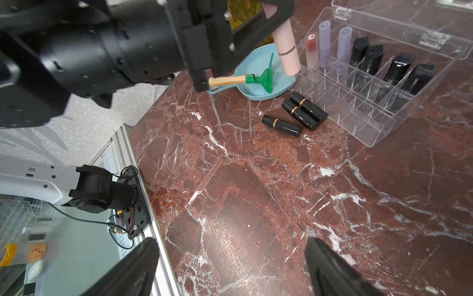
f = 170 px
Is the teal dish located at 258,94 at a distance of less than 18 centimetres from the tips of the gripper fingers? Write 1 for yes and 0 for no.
0

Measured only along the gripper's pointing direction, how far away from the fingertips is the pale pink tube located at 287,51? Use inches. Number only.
5.6

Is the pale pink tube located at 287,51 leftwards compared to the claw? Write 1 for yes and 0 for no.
0

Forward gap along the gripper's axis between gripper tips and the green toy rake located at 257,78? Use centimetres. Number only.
35.7

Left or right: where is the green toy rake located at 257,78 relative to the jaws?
right

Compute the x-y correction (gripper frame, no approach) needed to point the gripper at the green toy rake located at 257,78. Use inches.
2.3 right, 2.1 up

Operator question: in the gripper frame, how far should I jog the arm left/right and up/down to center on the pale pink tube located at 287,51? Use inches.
2.3 right, 3.8 up

